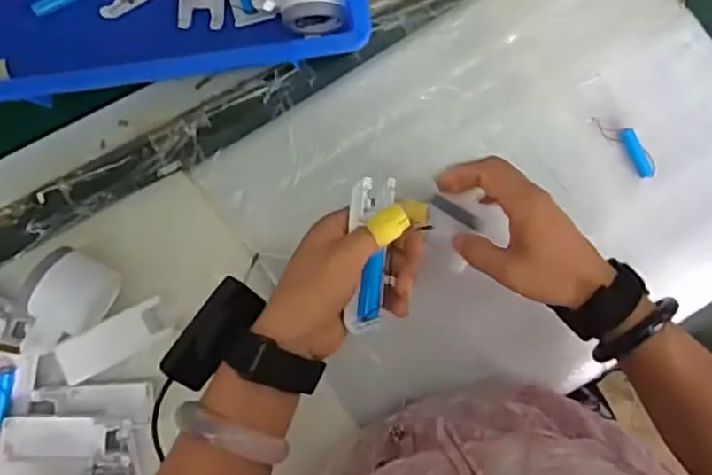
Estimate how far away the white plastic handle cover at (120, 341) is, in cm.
51.0
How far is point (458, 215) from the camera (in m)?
0.525
